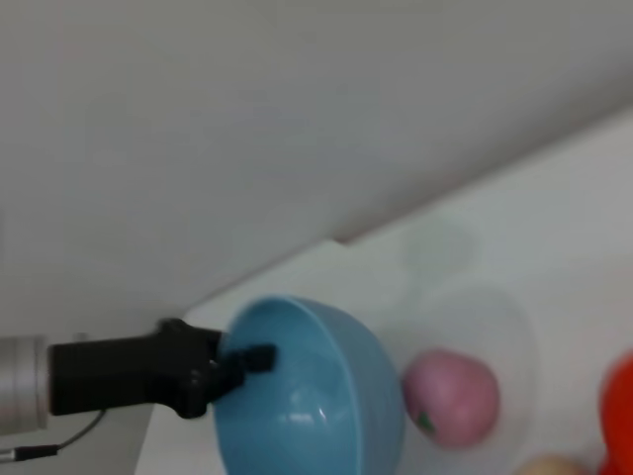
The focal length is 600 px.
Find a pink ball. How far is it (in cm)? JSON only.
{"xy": [452, 397], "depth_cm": 36.8}
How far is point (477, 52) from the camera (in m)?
0.427
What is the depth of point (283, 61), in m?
0.461
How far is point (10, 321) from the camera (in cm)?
96.3
